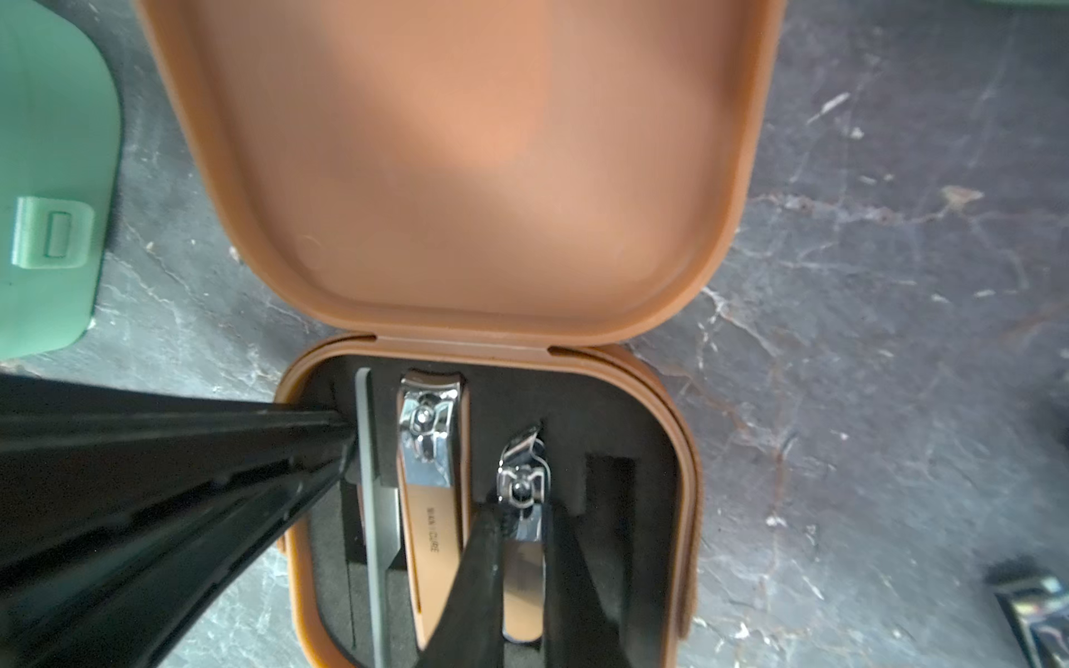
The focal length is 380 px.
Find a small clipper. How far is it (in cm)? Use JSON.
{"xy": [432, 416], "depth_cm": 9.7}
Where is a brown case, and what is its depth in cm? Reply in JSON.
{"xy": [476, 170], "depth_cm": 8.7}
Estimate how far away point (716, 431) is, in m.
0.098
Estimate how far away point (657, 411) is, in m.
0.091
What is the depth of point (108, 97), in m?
0.115
